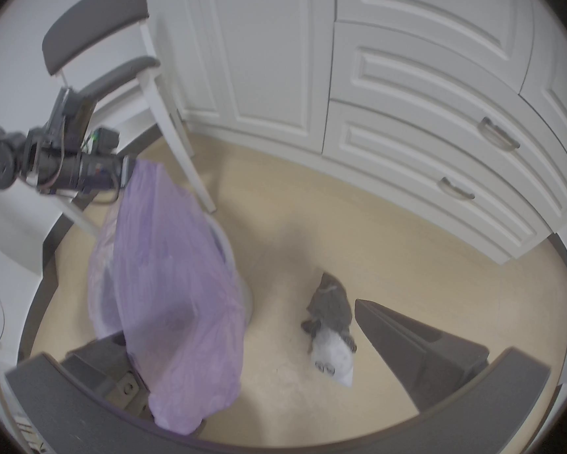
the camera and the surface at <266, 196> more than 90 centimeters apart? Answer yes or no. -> No
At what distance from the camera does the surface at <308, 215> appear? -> ~49.8 centimeters
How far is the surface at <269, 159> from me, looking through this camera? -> ~63.4 centimeters
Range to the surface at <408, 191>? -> ~43.9 centimeters
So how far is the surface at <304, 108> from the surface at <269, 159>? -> ~26.0 centimeters
